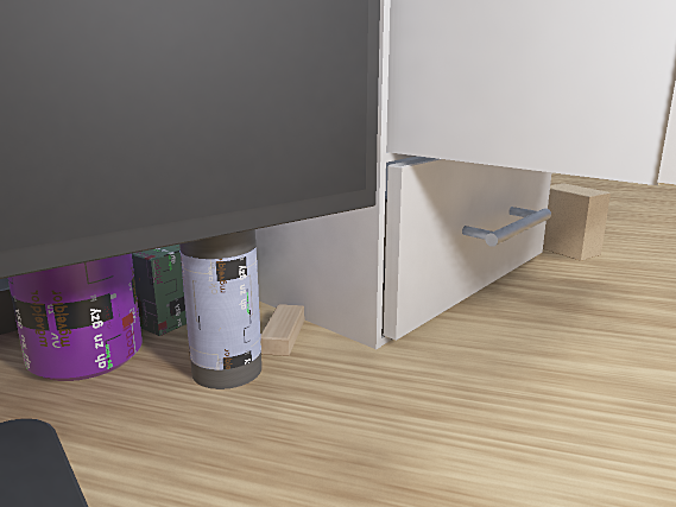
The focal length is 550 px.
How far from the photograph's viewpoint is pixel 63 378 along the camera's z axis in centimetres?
37.1

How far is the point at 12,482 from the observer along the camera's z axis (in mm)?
273

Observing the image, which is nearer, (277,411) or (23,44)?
(23,44)

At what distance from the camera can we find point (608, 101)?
0.913 feet

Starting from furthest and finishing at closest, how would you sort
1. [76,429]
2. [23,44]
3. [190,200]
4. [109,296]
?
1. [109,296]
2. [76,429]
3. [190,200]
4. [23,44]

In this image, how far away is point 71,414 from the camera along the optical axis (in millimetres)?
342

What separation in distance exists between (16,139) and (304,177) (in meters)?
0.14

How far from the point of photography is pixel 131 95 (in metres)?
0.23

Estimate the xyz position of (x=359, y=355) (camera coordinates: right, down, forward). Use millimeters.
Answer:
(16, 77, 410)

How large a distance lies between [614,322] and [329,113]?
0.32m

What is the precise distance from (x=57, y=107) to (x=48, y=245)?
57 millimetres

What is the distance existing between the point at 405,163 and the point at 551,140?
0.361 feet

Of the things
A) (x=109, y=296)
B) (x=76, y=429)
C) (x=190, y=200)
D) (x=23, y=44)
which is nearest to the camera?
(x=23, y=44)

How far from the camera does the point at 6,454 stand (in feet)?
0.96

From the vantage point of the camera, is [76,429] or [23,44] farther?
[76,429]

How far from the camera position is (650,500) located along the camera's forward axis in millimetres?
274

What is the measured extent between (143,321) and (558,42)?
361 millimetres

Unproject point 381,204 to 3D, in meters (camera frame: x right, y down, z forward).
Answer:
(0.031, -0.034, 0.384)

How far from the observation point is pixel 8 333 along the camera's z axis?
0.45 meters

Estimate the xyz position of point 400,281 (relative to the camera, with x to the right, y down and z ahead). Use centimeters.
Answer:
(4.7, 2.1, 40.3)

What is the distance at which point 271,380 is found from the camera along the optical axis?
14.90 inches

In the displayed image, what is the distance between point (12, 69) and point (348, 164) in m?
0.17

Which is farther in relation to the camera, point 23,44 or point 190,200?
point 190,200
